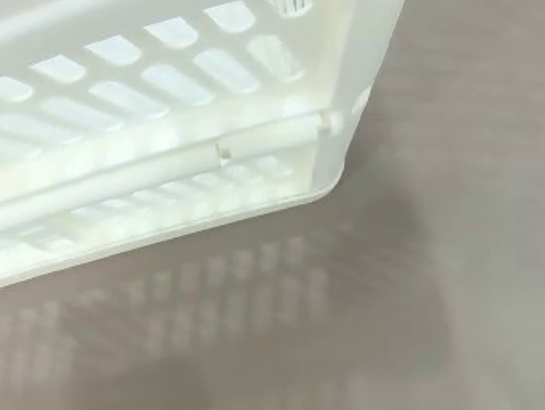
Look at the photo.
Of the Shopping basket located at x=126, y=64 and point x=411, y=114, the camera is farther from point x=411, y=114.
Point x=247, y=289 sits 229 mm from the camera.
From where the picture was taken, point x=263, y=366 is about 221 mm away.
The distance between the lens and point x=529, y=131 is 245 mm.
